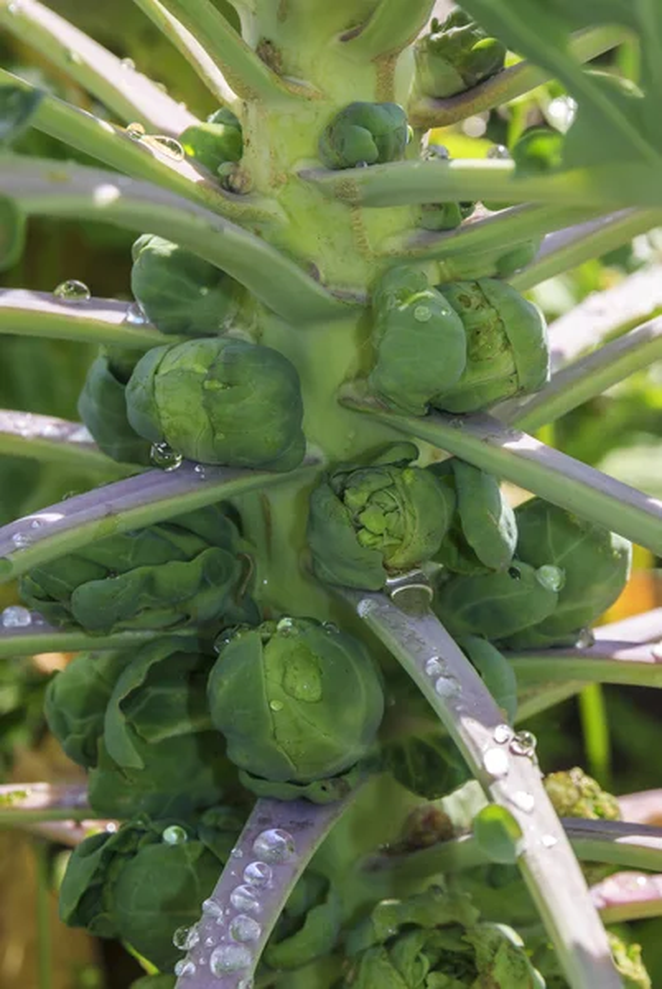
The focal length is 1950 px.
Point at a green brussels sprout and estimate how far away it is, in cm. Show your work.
Location: (149, 577)
Edge pixels: (22, 595), (249, 557)
Apparent span = √((249 - 22)² + (595 - 557)²) = 230 px
Real span ≈ 4.5 cm
Depth = focal length · real span / apparent span = 1950 · 4.5 / 230 = 38.2 cm
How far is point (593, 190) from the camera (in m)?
0.306
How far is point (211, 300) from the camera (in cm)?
37.6
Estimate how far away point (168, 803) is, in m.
0.407
